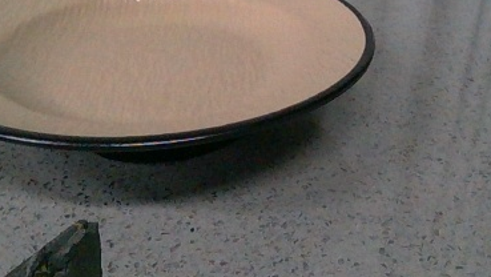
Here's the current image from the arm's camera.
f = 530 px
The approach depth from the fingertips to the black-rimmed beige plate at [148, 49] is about 0.213 meters.
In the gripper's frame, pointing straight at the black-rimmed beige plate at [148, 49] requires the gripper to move down.
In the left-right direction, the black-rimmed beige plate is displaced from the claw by 0.075 meters to the left.
